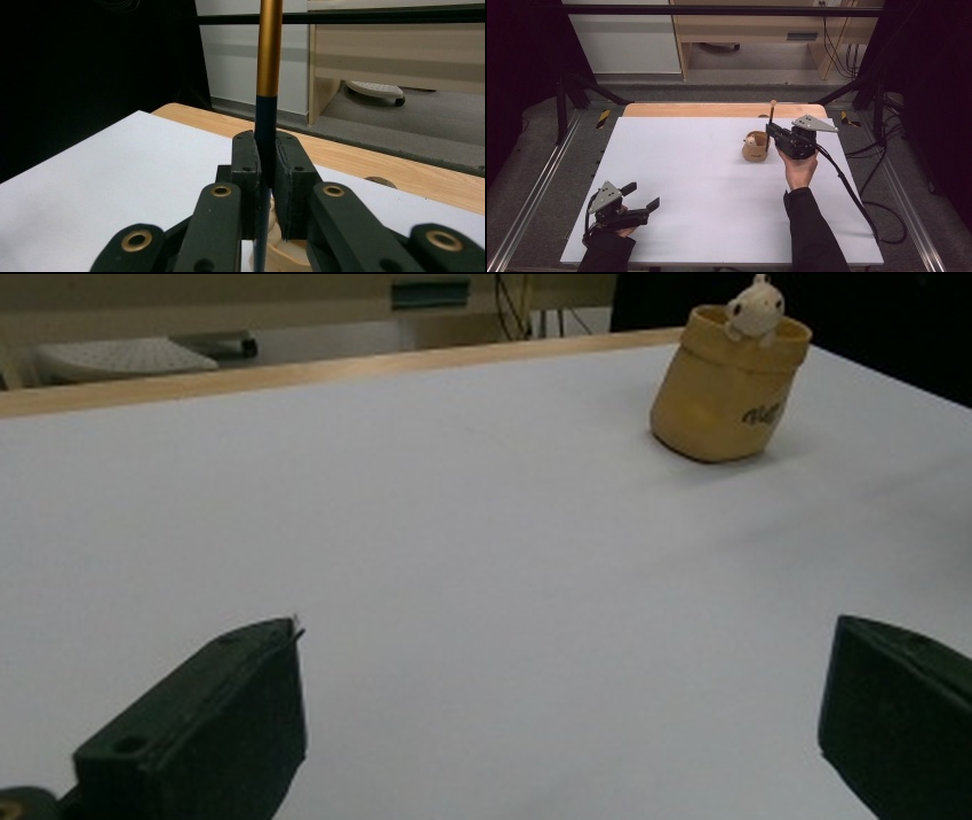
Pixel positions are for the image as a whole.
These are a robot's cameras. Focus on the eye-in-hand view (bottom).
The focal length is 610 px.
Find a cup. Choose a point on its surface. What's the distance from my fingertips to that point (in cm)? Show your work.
Where the fingertips would meet: at (550, 650), depth ≈ 11.4 cm
Cup: at (726, 393), depth ≈ 35.6 cm
Forward = object depth - fingertip depth = 35.6 - 11.4 = 24.2 cm
Right of the fingertips ≈ 12.4 cm
Down from the fingertips ≈ -13.5 cm
Total distance = √(forward² + right² + down²) = √(24.2² + 12.4² + (-13.5)²) = 30.4 cm
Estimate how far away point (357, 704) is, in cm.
21.0
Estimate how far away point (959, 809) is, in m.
0.071
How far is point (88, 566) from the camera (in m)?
0.249
